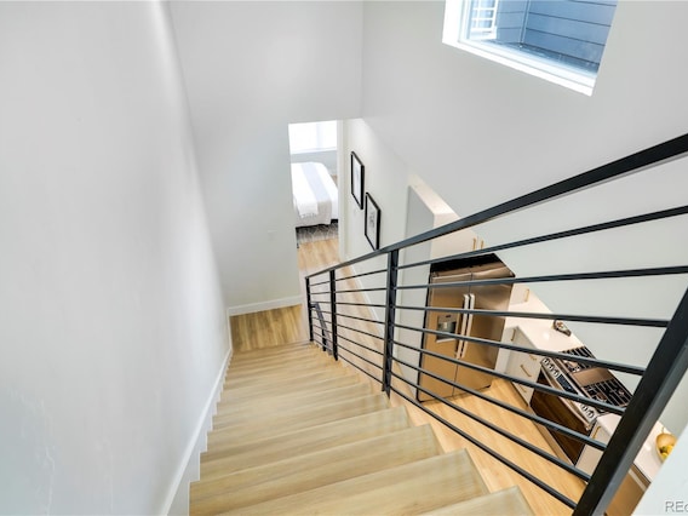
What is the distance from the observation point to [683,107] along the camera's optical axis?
1160 mm

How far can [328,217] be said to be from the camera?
7.14 m

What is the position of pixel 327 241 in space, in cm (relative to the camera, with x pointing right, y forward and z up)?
(-26, 691, 27)

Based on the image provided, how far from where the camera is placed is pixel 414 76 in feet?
9.55

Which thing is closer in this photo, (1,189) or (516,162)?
(1,189)

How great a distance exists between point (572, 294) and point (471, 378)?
2.78 meters

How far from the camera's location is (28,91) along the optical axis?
3.49ft

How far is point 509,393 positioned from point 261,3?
4.30 m

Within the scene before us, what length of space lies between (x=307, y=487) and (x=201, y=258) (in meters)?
2.56

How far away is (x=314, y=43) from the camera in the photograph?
13.1 ft

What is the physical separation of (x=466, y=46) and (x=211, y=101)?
105 inches

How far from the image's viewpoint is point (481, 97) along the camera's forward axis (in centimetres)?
213

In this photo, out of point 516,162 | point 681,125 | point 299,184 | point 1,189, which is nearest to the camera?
point 1,189

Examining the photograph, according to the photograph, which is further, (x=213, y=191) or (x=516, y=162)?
(x=213, y=191)

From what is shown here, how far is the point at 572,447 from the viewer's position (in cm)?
339

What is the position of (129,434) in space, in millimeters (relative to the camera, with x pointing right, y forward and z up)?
(-744, 1500, -610)

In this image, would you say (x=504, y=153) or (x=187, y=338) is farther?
(x=187, y=338)

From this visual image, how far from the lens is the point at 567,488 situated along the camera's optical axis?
3409 millimetres

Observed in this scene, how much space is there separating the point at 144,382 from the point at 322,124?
7671 mm

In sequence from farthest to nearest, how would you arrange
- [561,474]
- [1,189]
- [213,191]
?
1. [213,191]
2. [561,474]
3. [1,189]

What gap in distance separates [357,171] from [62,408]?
14.5 ft

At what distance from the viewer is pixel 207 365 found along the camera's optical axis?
10.8ft

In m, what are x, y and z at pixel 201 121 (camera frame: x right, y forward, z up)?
(-1.38, 4.20, 1.33)
